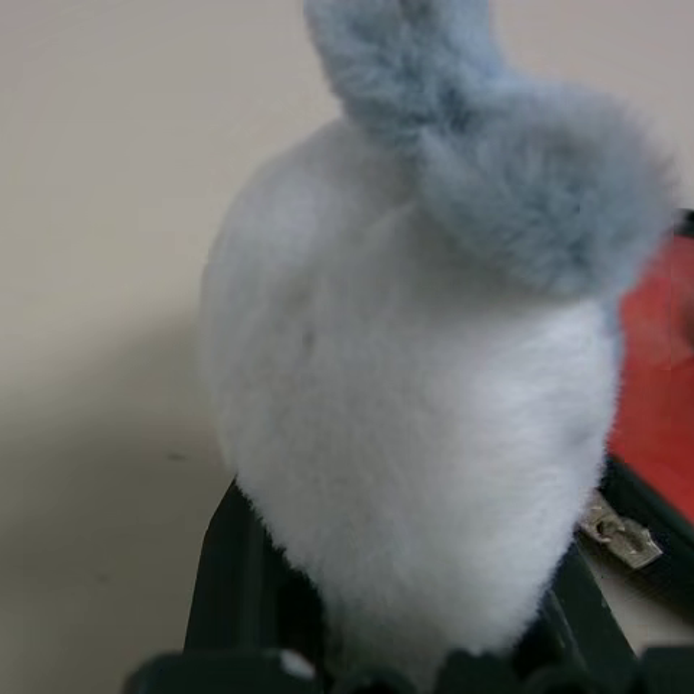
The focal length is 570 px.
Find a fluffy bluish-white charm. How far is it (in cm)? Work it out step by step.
Position in the image: (415, 435)
Edge pixels: (319, 590), (515, 69)
Size in pixels = √((515 - 319)² + (590 - 69)²) = 557 px
True size ≈ 5.8 cm
Depth = focal length × true size / size in pixels = 570 × 5.8 / 557 = 5.9 cm
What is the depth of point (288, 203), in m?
0.07
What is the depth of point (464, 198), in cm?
5.2
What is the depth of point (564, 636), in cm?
5.9
